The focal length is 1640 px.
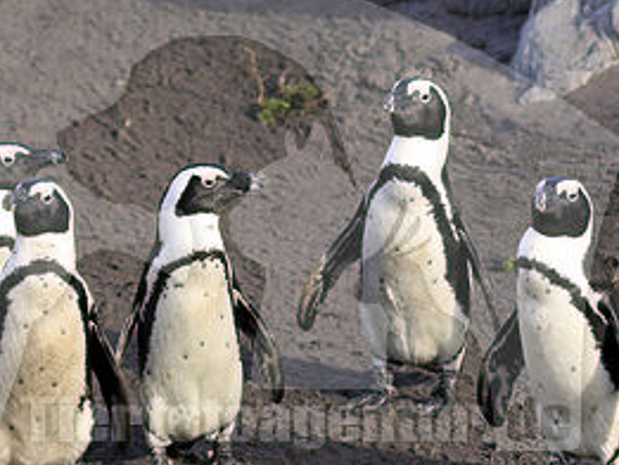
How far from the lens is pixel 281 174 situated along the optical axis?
8766mm

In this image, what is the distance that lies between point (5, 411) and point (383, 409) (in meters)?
1.64

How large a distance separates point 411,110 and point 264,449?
4.54 ft

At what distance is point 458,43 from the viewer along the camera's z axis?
10.1 metres

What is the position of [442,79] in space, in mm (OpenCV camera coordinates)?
(778, -898, 9741)

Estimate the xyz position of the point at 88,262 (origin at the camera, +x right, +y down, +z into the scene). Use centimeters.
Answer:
(-105, 14, 777)

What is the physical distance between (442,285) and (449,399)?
1.57ft

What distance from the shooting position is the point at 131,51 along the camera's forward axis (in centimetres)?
1031

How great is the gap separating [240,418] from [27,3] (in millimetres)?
5449

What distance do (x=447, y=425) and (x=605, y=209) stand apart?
93.4 inches

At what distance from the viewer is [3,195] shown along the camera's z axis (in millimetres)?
5805

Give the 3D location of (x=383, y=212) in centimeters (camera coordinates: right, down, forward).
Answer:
(28, -8, 632)

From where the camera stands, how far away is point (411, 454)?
240 inches

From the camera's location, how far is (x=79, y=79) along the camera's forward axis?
32.7 feet

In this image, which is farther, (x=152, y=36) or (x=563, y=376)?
(x=152, y=36)

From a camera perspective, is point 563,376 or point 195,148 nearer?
point 563,376

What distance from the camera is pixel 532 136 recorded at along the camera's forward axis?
29.9 ft

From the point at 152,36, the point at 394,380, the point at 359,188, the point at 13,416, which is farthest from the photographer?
the point at 152,36

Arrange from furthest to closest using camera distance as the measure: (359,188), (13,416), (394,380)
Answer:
1. (359,188)
2. (394,380)
3. (13,416)

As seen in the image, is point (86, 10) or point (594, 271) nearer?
point (594, 271)

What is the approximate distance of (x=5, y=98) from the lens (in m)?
9.68

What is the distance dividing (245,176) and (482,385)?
1.15 m

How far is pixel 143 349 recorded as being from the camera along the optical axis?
5.81m
